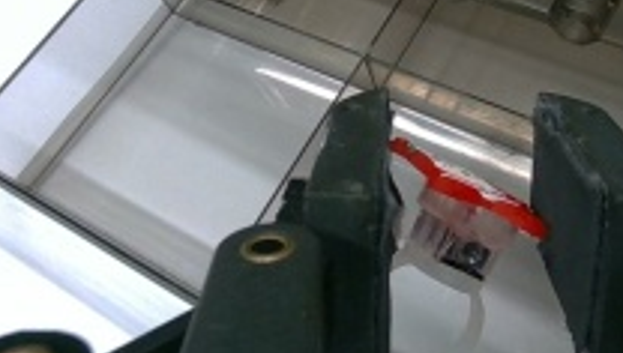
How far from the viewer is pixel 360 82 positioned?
170mm

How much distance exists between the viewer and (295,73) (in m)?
0.18

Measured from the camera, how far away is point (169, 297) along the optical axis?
16.0 cm

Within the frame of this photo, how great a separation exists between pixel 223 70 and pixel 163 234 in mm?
48

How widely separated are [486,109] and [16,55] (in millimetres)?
144

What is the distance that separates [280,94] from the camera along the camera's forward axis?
17.6 cm

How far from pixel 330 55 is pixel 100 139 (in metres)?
0.07

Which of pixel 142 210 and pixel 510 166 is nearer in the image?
pixel 510 166

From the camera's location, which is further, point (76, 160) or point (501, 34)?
point (76, 160)

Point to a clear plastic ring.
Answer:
(456, 228)

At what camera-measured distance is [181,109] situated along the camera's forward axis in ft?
0.60

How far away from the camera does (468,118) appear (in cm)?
15.7

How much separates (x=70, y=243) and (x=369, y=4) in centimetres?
9.9

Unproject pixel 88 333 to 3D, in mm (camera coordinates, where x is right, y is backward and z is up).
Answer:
(-50, -162, -35)

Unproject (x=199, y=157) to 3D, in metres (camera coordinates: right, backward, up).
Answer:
(-0.028, -0.175, 0.005)

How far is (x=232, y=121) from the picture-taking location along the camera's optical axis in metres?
0.18

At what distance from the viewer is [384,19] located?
17.6cm
